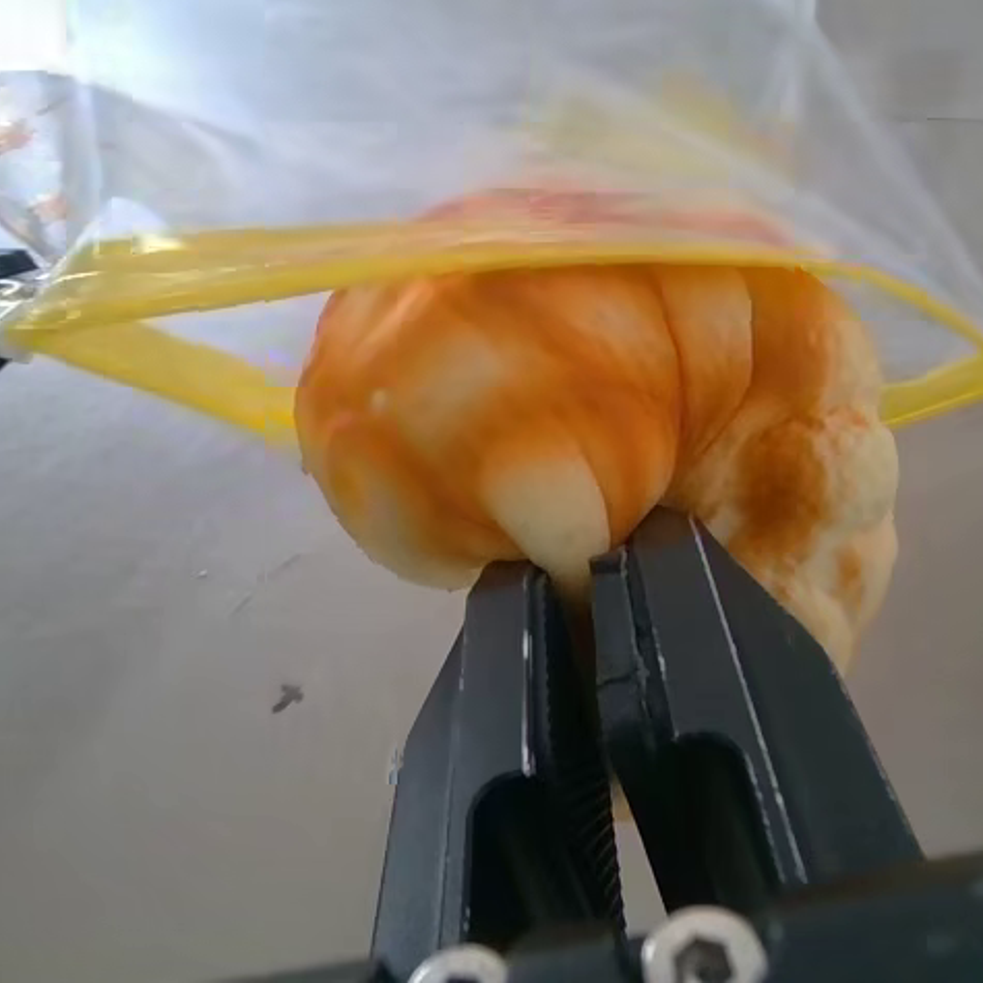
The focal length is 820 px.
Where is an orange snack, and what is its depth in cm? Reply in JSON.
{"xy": [491, 414], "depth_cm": 8.1}
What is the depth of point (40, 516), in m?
0.278
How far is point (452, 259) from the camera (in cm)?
8.9
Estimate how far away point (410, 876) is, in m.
0.061
